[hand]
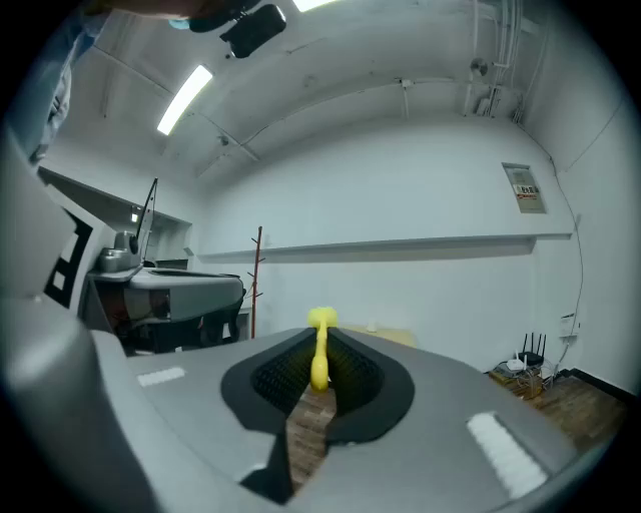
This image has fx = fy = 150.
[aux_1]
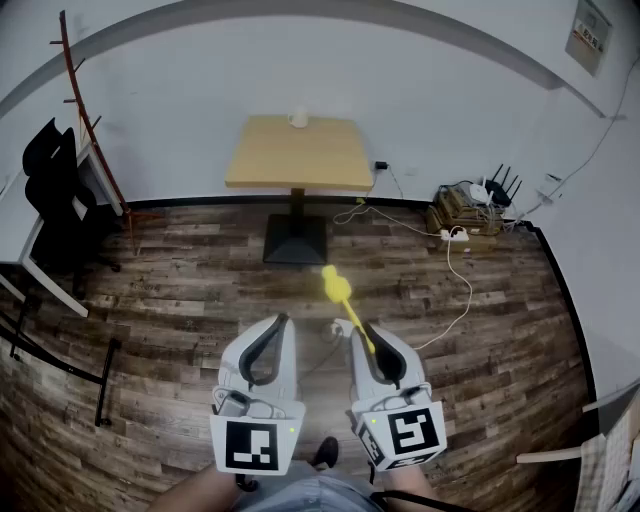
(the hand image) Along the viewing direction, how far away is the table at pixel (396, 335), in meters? 0.98m
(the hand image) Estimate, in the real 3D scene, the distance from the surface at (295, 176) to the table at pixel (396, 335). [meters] 1.98m
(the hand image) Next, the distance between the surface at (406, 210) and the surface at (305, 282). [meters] 1.19m
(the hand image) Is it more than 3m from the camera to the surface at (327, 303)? no
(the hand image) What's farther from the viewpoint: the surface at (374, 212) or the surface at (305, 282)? the surface at (305, 282)
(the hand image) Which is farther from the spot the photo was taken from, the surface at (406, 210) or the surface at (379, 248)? the surface at (379, 248)
